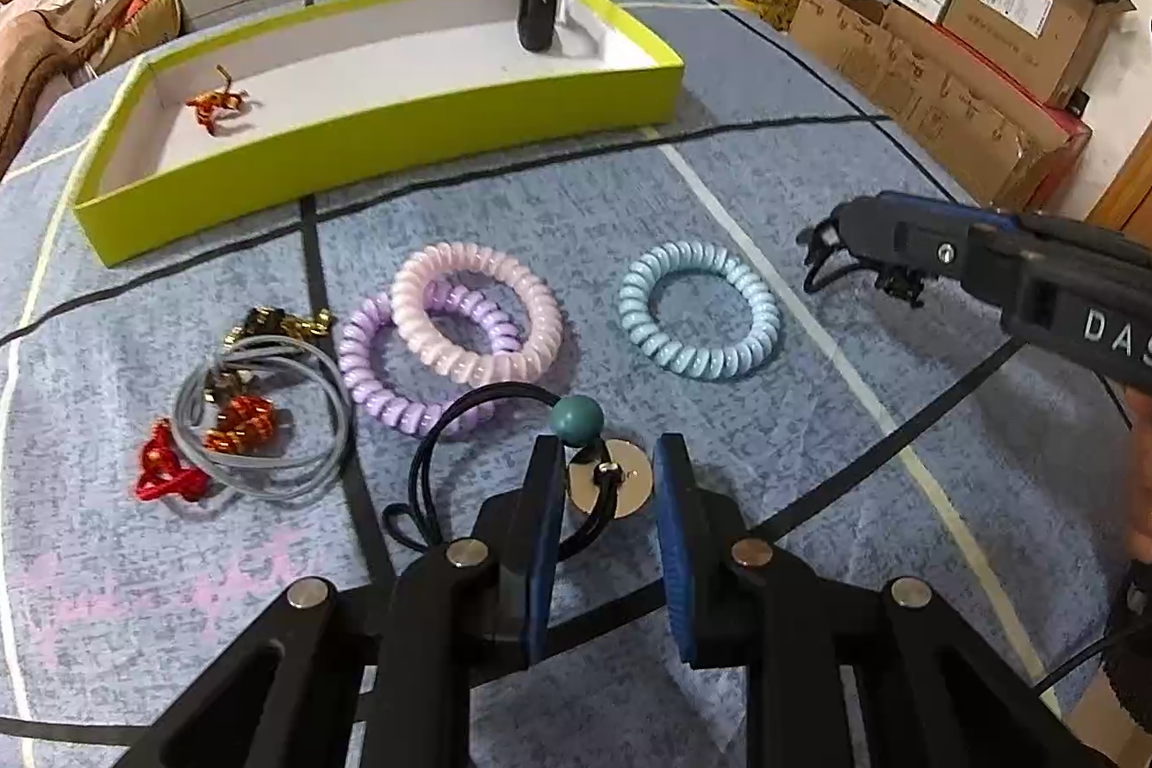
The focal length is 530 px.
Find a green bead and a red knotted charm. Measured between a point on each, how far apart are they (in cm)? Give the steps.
Green bead: at (578, 419), depth ~ 12.2 cm
Red knotted charm: at (162, 469), depth ~ 10.4 cm
Gap across the image ~ 11.8 cm
Depth gap = 12.2 - 10.4 = 1.8 cm
Total distance = sqrt(gap across the image**2 + depth gap**2) = sqrt(11.8**2 + 1.8**2) = 11.9 cm
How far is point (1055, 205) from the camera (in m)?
0.552
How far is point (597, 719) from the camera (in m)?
0.096
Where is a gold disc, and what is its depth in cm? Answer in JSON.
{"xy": [636, 484], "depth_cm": 12.1}
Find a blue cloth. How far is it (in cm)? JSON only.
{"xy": [1037, 430], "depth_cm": 16.1}
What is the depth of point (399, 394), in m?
0.141
